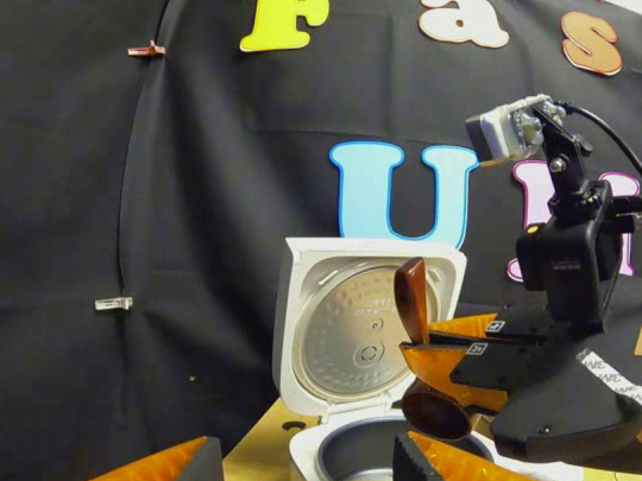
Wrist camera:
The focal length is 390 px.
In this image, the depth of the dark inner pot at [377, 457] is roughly 430 millimeters.
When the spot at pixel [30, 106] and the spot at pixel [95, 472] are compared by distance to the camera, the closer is the spot at pixel [30, 106].
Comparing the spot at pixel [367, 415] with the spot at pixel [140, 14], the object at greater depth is the spot at pixel [140, 14].
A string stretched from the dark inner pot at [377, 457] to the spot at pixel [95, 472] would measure 739 millimeters.
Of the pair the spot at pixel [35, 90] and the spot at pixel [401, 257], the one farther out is the spot at pixel [35, 90].
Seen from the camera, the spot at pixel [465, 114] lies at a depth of 796 millimeters.
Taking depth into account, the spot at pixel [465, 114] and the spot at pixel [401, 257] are 574 millimeters apart.
